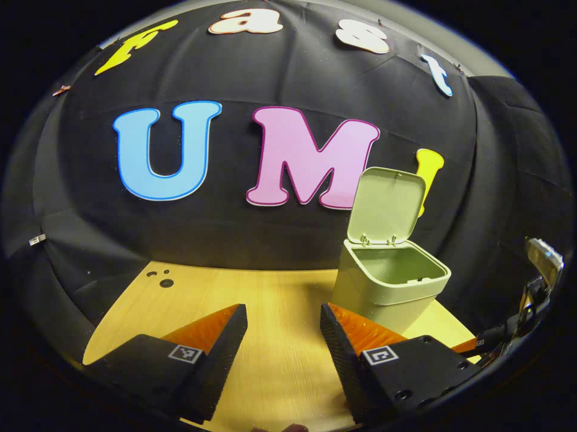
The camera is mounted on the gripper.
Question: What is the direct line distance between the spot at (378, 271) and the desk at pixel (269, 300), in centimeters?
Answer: 33.4

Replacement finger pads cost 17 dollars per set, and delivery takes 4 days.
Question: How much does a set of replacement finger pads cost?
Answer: A set of replacement finger pads costs 17 dollars.

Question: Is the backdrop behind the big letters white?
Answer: No, the backdrop is black.

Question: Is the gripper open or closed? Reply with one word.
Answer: Open

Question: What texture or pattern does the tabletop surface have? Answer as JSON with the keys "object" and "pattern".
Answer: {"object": "tabletop", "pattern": "wood grain"}

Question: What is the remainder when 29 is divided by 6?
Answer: The remainder is 5.

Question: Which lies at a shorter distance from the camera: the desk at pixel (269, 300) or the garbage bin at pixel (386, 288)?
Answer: garbage bin

